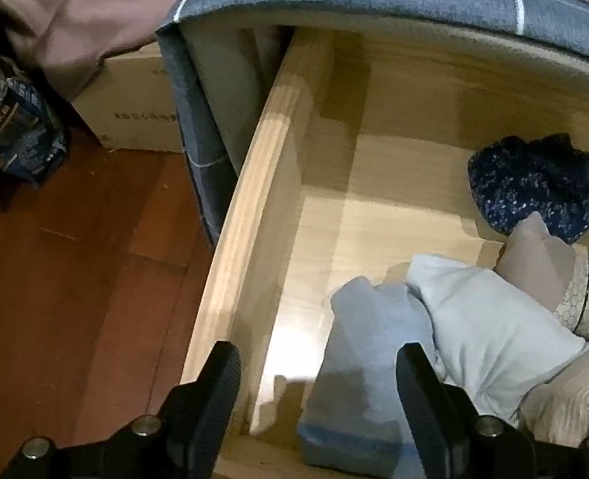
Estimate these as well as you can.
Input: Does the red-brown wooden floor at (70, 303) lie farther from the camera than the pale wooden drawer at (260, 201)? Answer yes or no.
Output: Yes.
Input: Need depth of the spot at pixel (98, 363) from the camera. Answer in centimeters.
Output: The spot at pixel (98, 363) sits about 52.0 cm away.
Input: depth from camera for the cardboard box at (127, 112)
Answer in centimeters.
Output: 54.2 cm or so.
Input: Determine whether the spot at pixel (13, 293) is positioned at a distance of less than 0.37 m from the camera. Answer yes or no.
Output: No.
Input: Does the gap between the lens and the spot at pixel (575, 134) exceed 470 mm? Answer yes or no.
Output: No.
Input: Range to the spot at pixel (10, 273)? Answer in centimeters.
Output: About 59.3 cm.
